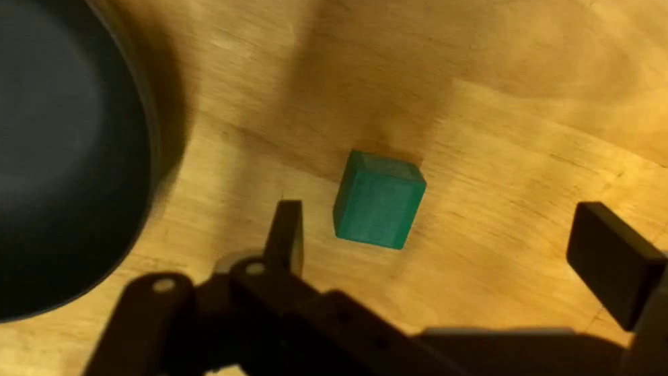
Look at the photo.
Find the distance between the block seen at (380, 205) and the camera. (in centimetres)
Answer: 24.3 cm
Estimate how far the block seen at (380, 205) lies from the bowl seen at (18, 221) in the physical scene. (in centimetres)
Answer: 18.0 cm
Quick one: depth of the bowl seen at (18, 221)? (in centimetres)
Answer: 25.1 cm
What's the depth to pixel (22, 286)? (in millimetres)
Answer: 233 mm
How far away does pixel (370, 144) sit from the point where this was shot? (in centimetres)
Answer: 25.7 cm
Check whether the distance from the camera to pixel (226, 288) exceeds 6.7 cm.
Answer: Yes
